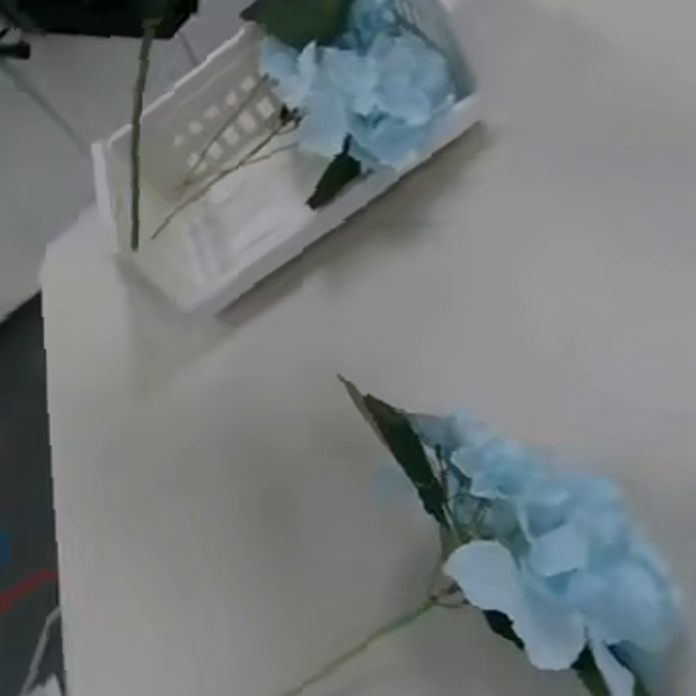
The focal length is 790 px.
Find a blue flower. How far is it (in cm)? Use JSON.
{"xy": [562, 564], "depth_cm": 34.8}
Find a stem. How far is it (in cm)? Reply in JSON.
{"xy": [151, 25], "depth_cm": 45.7}
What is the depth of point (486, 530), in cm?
37.2
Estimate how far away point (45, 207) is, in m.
2.498
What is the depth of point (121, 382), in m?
0.803
